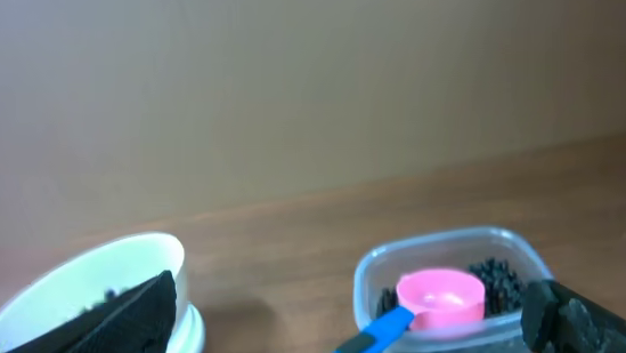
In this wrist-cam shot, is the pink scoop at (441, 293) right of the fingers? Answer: Yes
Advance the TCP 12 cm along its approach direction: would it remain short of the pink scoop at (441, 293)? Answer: Yes
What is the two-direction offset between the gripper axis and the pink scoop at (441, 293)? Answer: Right by 7.7 cm; down by 17.8 cm
